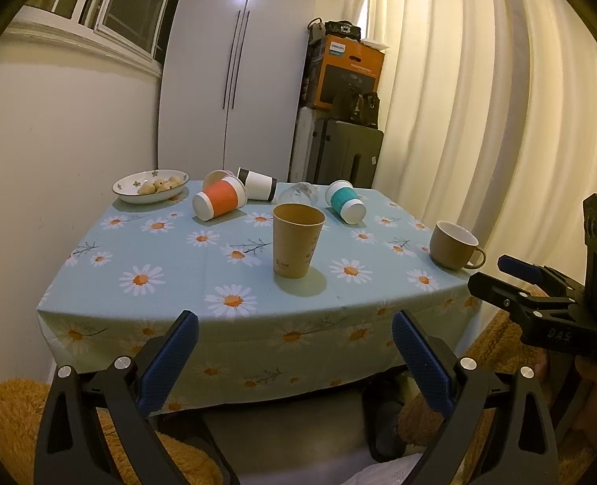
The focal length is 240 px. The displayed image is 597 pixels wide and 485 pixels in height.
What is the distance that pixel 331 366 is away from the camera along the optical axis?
37.3 centimetres

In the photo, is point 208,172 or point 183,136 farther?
point 208,172

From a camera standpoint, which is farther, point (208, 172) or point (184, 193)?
point (208, 172)

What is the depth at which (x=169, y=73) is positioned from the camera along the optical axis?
1.205 m

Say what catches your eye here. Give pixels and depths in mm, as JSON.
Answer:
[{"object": "teal-banded cup", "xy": [345, 201], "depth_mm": 515}, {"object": "orange-banded cup", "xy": [217, 200], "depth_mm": 430}, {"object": "black-and-white cup", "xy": [257, 183], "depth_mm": 535}, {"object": "daisy tablecloth", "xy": [170, 258], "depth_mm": 327}, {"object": "tan paper cup", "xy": [297, 240], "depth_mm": 300}, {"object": "flowered bowl", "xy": [152, 185], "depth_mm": 488}]

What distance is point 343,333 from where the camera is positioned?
32.6 centimetres

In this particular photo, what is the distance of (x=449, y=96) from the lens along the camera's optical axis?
87.8 centimetres

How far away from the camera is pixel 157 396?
6.2cm

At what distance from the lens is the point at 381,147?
1.397m

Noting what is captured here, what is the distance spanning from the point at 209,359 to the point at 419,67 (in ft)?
5.273

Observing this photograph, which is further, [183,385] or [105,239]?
[105,239]

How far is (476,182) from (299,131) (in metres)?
1.302

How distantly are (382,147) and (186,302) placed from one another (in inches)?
58.32

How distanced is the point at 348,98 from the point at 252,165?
871 millimetres

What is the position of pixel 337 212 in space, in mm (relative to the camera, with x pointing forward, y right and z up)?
(577, 93, 71)

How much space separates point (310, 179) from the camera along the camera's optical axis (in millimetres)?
1602

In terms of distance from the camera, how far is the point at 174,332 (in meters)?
0.085

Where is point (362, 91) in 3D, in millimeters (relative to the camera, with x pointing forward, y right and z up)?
(1257, 398, 936)
